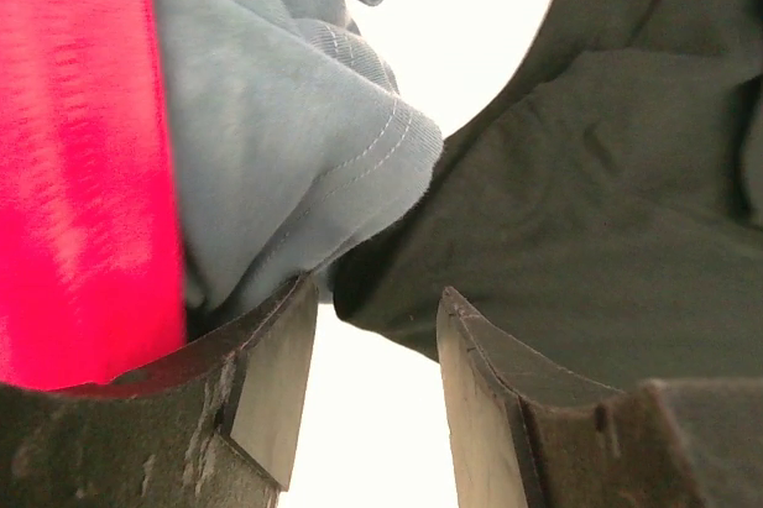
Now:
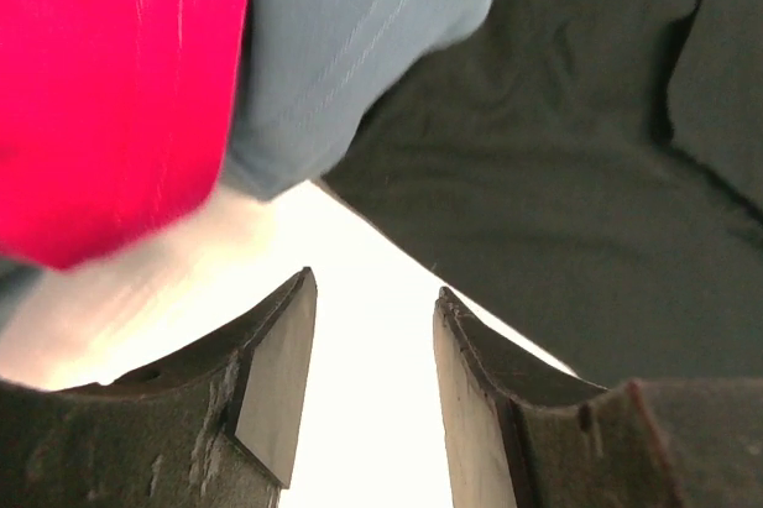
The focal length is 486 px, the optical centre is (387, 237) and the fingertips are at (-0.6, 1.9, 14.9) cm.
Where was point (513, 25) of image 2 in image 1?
[531, 141]
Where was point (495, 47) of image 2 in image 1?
[516, 165]
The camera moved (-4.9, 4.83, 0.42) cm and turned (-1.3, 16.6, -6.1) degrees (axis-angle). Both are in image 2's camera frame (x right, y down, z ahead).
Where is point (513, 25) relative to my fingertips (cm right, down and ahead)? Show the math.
Match in image 1: (531, 141)
Lens distortion: small
Corrected for the turn = (531, 141) rotated by (1.3, -16.6, 6.1) degrees = (396, 142)
Parallax in x = 396 - 513 = -117 px
Pixels from centre = 396 - 387 = 9 px
Depth = (focal length · move right - pixels from centre · move ahead) / parallax = (486 · (-4.9) - 9 · 0.42) / (-117) = (-2381.4 - 3.78) / (-117) = -2385.18 / (-117) = 20.4 cm
Right of the camera = (x - centre x) · depth / focal length = (513 - 387) · 20.4 / 486 = 5.3 cm
Down from the camera = (y - centre y) · depth / focal length = (25 - 237) · 20.4 / 486 = -8.9 cm
From the fingertips = (right, down, depth) - fingertips = (5.3, -8.9, 20.4) - (-0.6, 1.9, 14.9) = (5.9, -10.8, 5.5) cm
Is that point where the fingertips would close? no
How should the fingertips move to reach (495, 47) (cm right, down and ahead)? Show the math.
Match in image 1: (516, 165)
Lens distortion: small
Corrected for the turn = (516, 165) rotated by (1.3, -16.6, 6.1) degrees = (380, 163)
Parallax in y = 163 - 47 = 116 px
Pixels from centre = 163 - 237 = -74 px
Depth = (focal length · move down - pixels from centre · move ahead) / parallax = (486 · 4.83 - (-74) · 0.42) / 116 = (2347.38 - (-31.08)) / 116 = 2378.46 / 116 = 20.5 cm
Right of the camera = (x - centre x) · depth / focal length = (495 - 387) · 20.5 / 486 = 4.6 cm
Down from the camera = (y - centre y) · depth / focal length = (47 - 237) · 20.5 / 486 = -8.0 cm
From the fingertips = (right, down, depth) - fingertips = (4.6, -8.0, 20.5) - (-0.6, 1.9, 14.9) = (5.2, -9.9, 5.6) cm
Is that point where the fingertips would close? no
